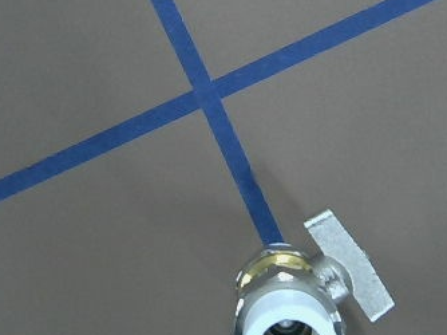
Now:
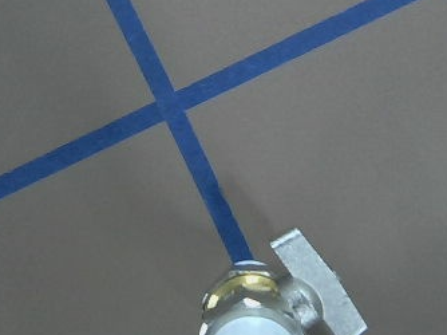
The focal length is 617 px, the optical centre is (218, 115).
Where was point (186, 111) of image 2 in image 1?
[222, 100]
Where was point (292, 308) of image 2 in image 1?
[324, 284]
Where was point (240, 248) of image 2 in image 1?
[271, 231]
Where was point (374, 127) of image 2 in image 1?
[401, 117]
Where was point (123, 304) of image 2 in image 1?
[159, 283]
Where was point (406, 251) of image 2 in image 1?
[431, 236]
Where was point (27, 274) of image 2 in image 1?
[69, 252]
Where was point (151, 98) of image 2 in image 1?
[189, 87]
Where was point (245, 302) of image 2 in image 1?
[280, 276]
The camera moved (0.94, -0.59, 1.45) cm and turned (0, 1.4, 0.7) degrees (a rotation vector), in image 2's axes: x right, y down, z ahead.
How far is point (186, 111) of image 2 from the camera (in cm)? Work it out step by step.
Same point in image 1: (222, 100)
Lens distortion: small
Corrected for the turn = (222, 100) rotated by (0, -1.4, -0.7) degrees = (207, 100)
Parallax in x = 207 - 186 = 21 px
Pixels from centre = 207 - 218 = -11 px
Depth = (focal length * move right - pixels from centre * move ahead) / parallax = (617 * 0.94 - (-11) * 1.45) / 21 = (579.98 - (-15.95)) / 21 = 595.93 / 21 = 28.4 cm
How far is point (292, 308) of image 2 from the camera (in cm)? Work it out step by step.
Same point in image 1: (324, 284)
Lens distortion: small
Corrected for the turn = (324, 284) rotated by (0, -1.4, -0.7) degrees = (311, 282)
Parallax in y = 282 - 308 = -26 px
Pixels from centre = 282 - 115 = 167 px
Depth = (focal length * move down - pixels from centre * move ahead) / parallax = (617 * (-0.59) - 167 * 1.45) / (-26) = (-364.03 - 242.15) / (-26) = -606.18 / (-26) = 23.3 cm
